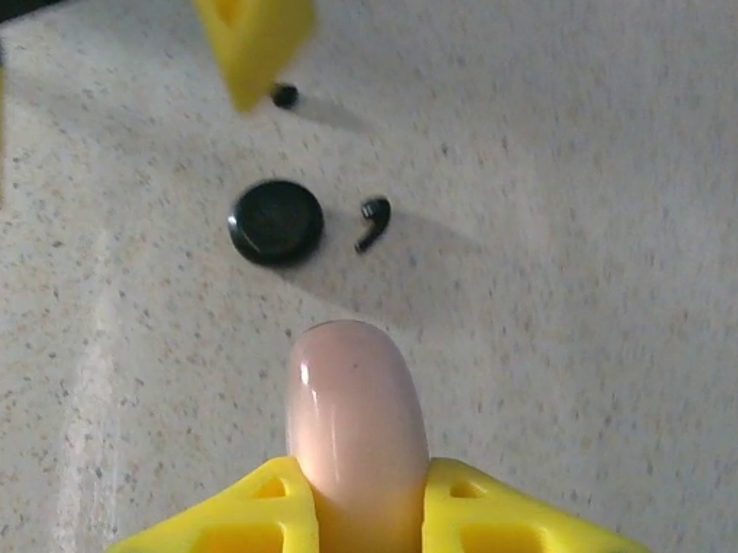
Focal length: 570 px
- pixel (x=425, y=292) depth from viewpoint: 11.7 in
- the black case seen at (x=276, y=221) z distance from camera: 11.5 in
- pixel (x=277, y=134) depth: 13.0 in
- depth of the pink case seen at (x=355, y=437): 3.2 in
